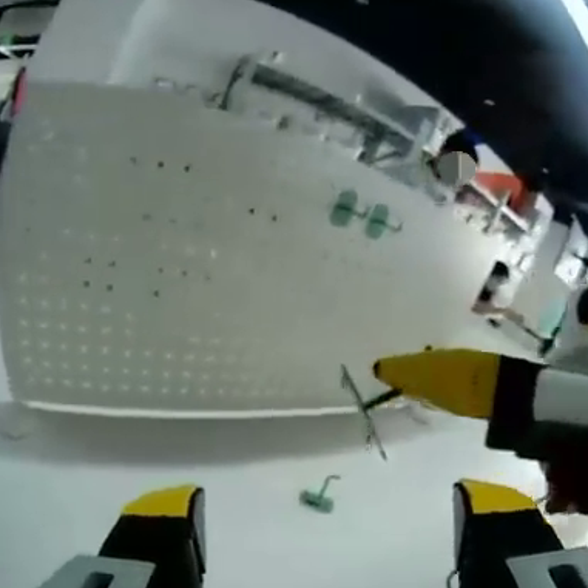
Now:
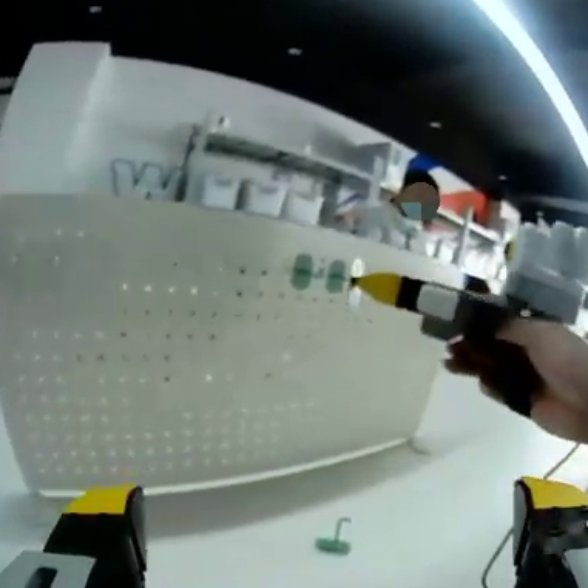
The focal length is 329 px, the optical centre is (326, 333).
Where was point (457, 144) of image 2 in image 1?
[506, 127]
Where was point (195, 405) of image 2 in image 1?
[203, 329]
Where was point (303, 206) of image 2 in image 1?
[341, 152]
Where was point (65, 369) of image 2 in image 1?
[71, 274]
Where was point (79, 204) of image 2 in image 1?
[117, 100]
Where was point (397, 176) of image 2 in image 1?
[440, 142]
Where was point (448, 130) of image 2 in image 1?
[500, 111]
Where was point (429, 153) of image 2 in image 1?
[477, 129]
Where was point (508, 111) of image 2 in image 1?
[566, 109]
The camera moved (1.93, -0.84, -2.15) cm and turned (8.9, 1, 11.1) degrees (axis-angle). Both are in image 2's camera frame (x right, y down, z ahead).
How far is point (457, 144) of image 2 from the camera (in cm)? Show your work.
Match in image 1: (506, 127)
Lens distortion: too large to triangulate
Depth ~ 302.3 cm
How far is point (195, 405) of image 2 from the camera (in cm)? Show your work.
Match in image 1: (203, 329)
Lens distortion: too large to triangulate
Depth ~ 36.7 cm
